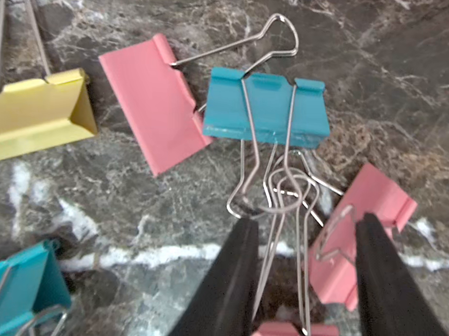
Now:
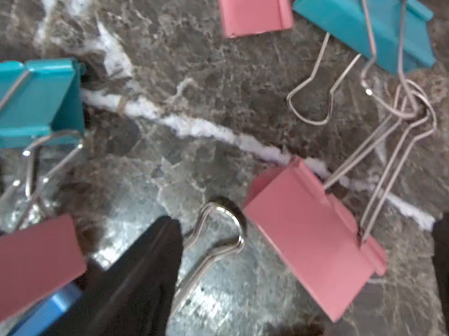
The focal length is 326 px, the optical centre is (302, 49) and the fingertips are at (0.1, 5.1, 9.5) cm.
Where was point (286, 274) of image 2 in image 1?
out of view
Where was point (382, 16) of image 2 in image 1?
[273, 112]
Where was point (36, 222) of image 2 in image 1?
out of view
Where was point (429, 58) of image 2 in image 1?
[326, 129]
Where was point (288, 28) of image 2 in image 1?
[209, 143]
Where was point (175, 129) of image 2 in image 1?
[146, 263]
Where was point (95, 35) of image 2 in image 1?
[59, 211]
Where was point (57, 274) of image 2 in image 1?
out of view
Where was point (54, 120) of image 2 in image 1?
[35, 304]
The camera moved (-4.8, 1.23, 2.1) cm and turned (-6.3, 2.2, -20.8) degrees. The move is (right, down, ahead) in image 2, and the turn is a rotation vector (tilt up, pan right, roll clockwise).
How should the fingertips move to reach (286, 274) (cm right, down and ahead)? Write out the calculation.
Match in image 1: out of view, so can't triangulate
Depth by eye ≈ 12.9 cm
Right of the camera ≈ -0.6 cm
Down from the camera ≈ 8.3 cm
Offset = (right, down, depth) − fingertips = (-0.6, 8.3, 12.9) − (0.1, 5.1, 9.5) = (-0.7, 3.2, 3.4) cm
Between the fingers? no
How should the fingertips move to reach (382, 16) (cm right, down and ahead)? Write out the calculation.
Match in image 1: (273, 112)
Lens distortion: small
Without the rotation = (273, 112) rotated by (6.3, -2.2, 20.8) degrees = (247, 60)
Parallax in x = 247 − 382 = -135 px
Pixels from centre = 247 − 302 = -55 px
Depth = (focal length × move right − pixels from centre × move ahead) ÷ parallax = (326 × (-4.8) − (-55) × 2.1) ÷ (-135) = (-1564.8 − (-115.5)) ÷ (-135) = -1449.3 ÷ (-135) = 10.7 cm
Right of the camera = (x − centre x) × depth ÷ focal length = (382 − 302) × 10.7 ÷ 326 = 2.6 cm
Down from the camera = (y − centre y) × depth ÷ focal length = (16 − 49) × 10.7 ÷ 326 = -1.1 cm
Offset = (right, down, depth) − fingertips = (2.6, -1.1, 10.7) − (0.1, 5.1, 9.5) = (2.5, -6.2, 1.2) cm
Between the fingers? no
